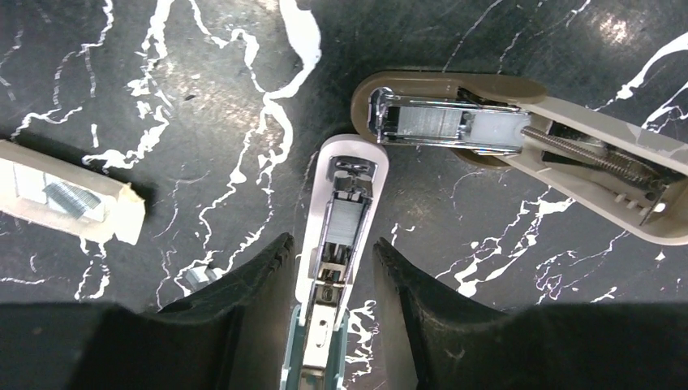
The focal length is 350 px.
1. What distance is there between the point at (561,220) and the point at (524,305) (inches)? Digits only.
2.5
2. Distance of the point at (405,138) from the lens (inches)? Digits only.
5.1
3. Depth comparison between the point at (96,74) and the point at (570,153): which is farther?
point at (96,74)
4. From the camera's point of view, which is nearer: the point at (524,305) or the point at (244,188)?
point at (244,188)
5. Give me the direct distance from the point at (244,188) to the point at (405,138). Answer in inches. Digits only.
3.1
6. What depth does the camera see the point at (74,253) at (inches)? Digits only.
7.7
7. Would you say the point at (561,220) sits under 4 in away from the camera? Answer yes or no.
no
